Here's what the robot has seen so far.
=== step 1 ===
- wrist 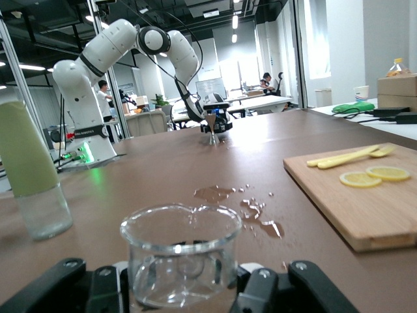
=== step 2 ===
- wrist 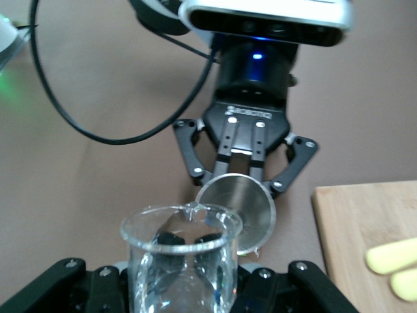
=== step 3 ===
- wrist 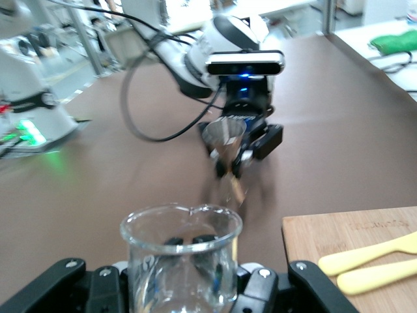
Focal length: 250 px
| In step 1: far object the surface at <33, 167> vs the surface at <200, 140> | the surface at <200, 140> |
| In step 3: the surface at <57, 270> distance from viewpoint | 0.100 meters |
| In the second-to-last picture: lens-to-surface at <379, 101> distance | 0.354 meters |
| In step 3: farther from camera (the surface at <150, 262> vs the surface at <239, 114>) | the surface at <239, 114> |
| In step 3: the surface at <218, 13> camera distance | 0.397 meters |
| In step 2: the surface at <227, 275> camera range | 0.112 meters |
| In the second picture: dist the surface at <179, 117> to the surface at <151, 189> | 0.124 meters |
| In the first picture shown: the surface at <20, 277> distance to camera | 0.335 meters |
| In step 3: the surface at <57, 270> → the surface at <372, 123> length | 0.602 meters |
